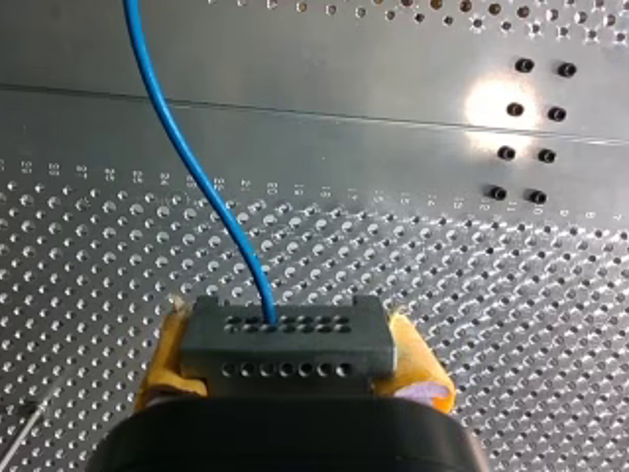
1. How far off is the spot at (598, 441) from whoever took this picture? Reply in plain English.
It's roughly 521mm from the lens.
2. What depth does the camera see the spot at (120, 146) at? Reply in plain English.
Around 422mm.
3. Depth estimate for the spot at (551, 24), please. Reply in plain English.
Somewhere near 420mm.
